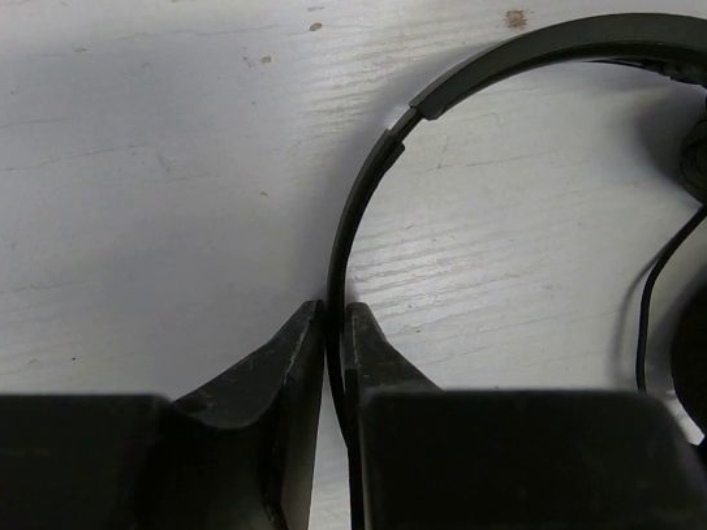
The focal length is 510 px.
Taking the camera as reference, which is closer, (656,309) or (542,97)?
(542,97)

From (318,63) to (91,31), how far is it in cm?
5.4

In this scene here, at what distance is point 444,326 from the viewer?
0.161 metres

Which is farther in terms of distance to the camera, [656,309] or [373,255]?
[656,309]

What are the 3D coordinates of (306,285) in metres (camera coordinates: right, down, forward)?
(-0.013, 0.006, 0.148)

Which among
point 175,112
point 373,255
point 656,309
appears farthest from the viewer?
point 656,309

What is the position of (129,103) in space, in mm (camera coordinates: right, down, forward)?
(-55, -40, 124)

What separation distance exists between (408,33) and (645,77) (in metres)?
0.075

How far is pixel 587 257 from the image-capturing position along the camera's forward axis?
0.538 ft

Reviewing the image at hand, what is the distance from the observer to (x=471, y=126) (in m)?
0.144

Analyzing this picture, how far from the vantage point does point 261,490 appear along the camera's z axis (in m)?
0.066

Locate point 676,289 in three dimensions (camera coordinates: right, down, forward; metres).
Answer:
(0.111, 0.009, 0.175)

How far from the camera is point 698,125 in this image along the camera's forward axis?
0.439ft

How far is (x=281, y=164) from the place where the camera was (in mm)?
136

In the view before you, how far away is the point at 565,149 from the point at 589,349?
7.0cm

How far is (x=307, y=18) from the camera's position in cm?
12.7

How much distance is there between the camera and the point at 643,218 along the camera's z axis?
0.164 m

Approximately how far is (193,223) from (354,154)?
0.047m

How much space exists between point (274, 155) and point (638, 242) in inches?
4.75

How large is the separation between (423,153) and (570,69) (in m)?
0.049

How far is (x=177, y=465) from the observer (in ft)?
0.140

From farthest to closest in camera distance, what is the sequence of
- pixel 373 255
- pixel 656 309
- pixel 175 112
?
pixel 656 309 → pixel 373 255 → pixel 175 112

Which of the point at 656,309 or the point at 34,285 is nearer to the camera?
the point at 34,285
